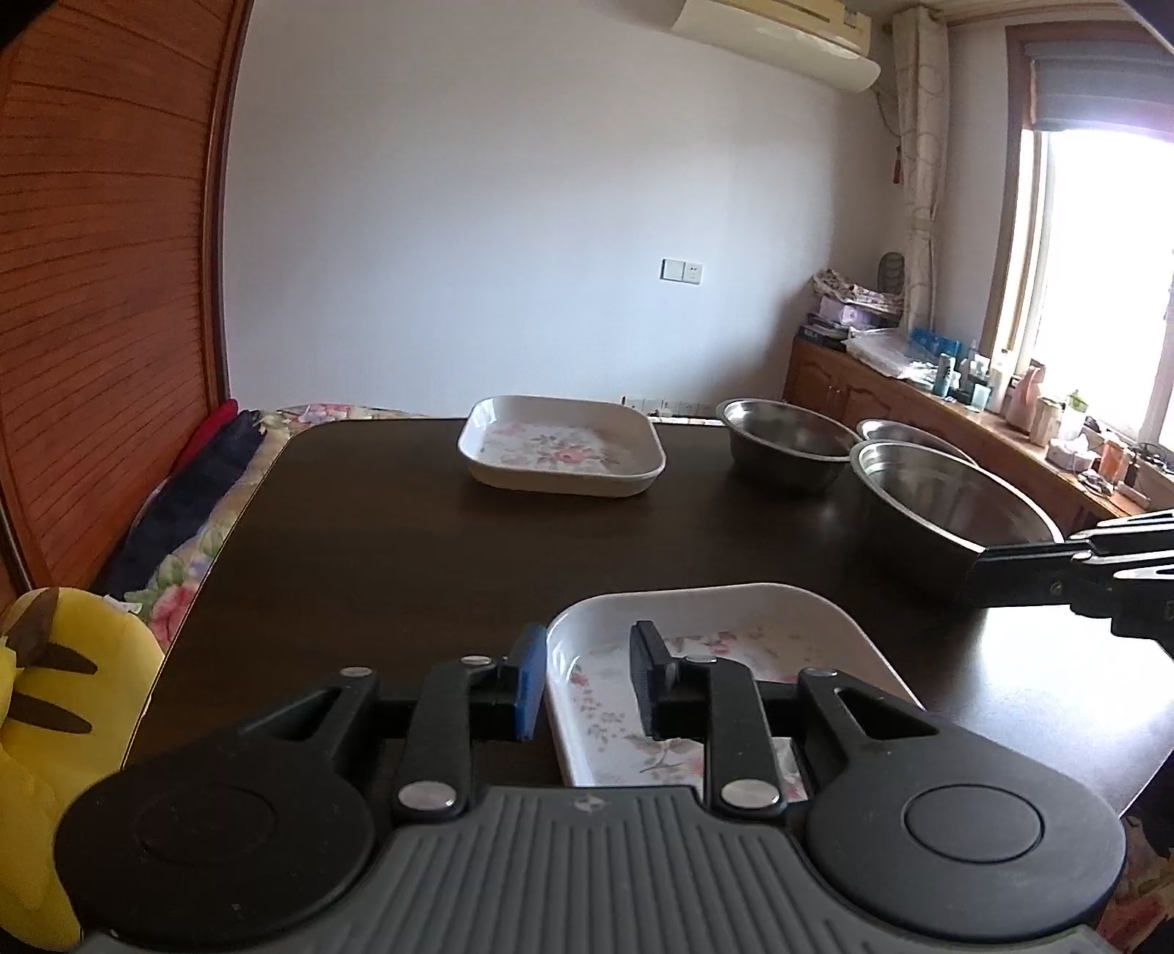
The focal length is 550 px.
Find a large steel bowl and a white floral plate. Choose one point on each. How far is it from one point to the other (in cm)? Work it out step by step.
Large steel bowl: at (935, 508), depth ≈ 36.5 cm
White floral plate: at (552, 445), depth ≈ 41.7 cm
Offset in the image plane ≈ 29.9 cm
Depth offset = 41.7 - 36.5 = 5.2 cm
Distance = sqrt(offset in the image plane^2 + depth offset^2) = sqrt(29.9^2 + 5.2^2) = 30.3 cm
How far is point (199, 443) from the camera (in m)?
0.856
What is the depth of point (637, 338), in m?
2.047
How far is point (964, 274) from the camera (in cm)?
155.8
